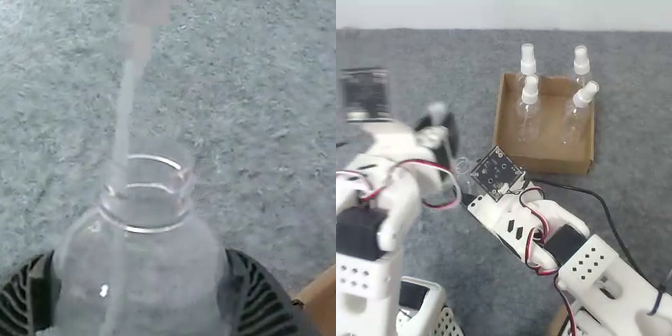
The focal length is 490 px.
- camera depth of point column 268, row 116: 0.324m
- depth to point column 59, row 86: 0.316m
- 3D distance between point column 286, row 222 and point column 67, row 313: 0.183m
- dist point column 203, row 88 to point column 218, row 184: 0.077m
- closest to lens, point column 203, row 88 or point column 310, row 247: point column 310, row 247
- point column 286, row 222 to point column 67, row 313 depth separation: 0.159m
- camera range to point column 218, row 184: 0.289m
